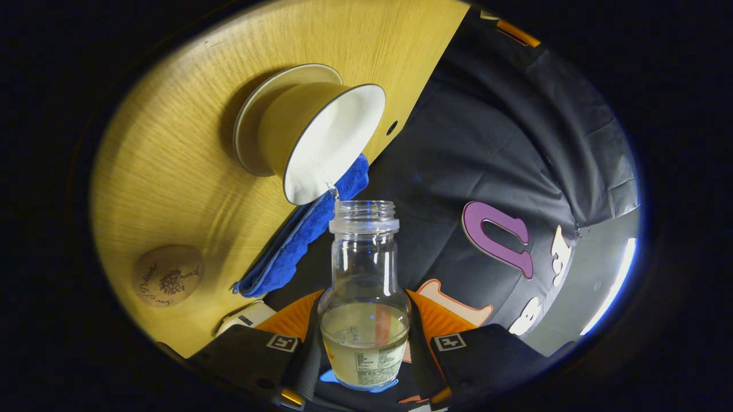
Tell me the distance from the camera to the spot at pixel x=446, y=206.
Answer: Approximately 53.2 cm
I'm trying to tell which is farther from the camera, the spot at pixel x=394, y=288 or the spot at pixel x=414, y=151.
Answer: The spot at pixel x=414, y=151
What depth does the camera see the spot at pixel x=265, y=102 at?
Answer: Approximately 7.7 cm
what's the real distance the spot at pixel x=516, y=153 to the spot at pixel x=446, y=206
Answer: Approximately 36.9 cm
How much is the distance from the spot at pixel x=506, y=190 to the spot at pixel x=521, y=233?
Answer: Approximately 18.3 cm
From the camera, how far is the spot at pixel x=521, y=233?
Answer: Approximately 47.2 cm
